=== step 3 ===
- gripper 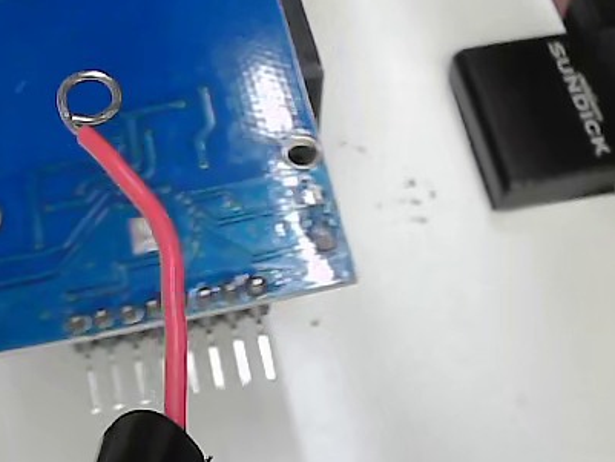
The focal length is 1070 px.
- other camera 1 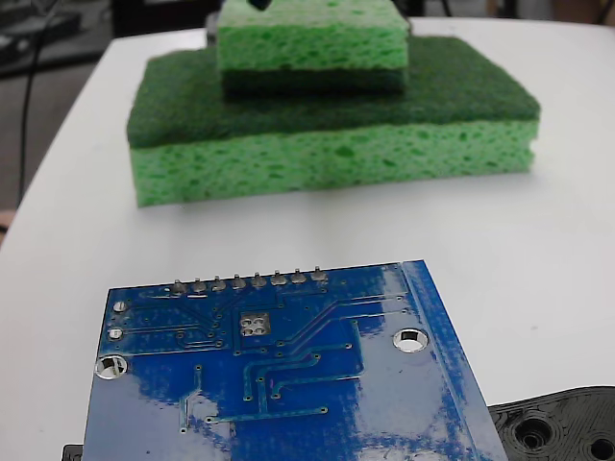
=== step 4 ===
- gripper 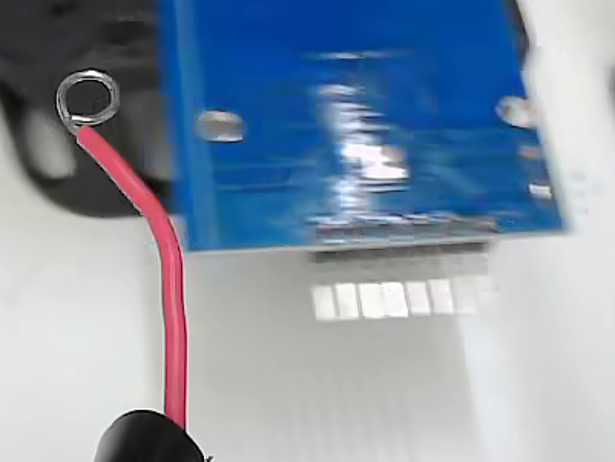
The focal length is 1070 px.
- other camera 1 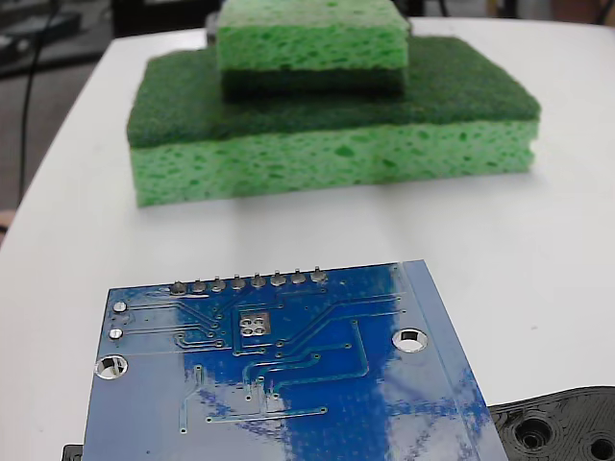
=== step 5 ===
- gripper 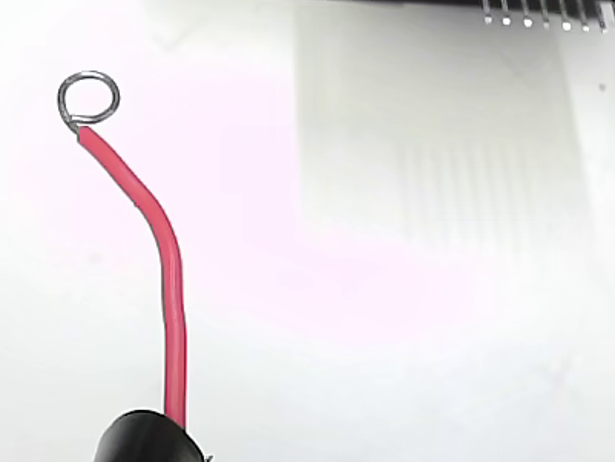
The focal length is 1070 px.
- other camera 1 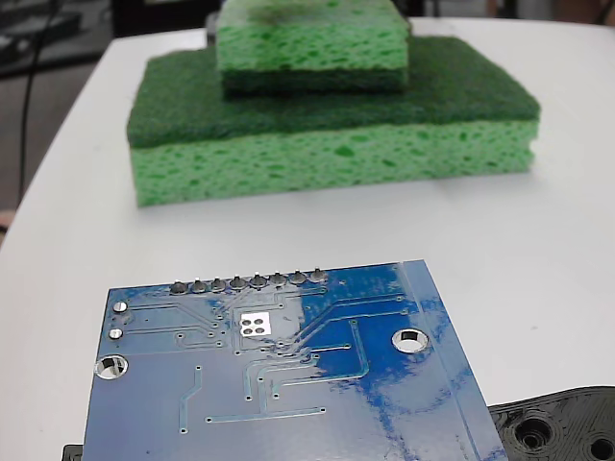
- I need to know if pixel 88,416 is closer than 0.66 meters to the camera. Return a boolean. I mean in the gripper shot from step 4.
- True
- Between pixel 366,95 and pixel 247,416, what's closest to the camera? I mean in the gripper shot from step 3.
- Pixel 247,416.
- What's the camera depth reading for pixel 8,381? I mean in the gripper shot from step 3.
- Roughly 0.282 meters.
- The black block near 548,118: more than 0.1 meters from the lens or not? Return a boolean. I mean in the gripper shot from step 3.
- True
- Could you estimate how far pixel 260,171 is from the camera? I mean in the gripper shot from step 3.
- Roughly 0.222 meters.
